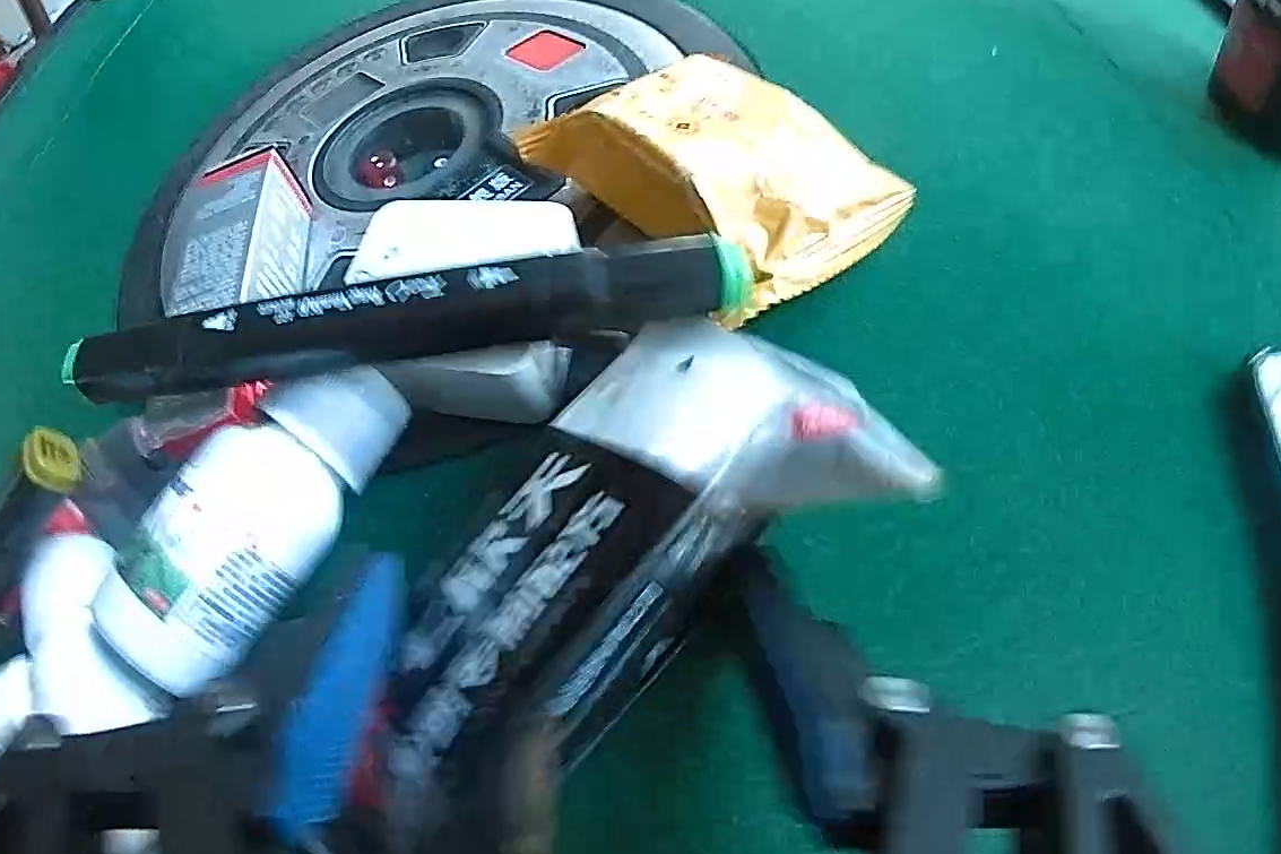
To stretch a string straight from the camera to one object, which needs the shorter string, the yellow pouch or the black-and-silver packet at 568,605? the black-and-silver packet
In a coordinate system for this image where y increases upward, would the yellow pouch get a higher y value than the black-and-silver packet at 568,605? yes
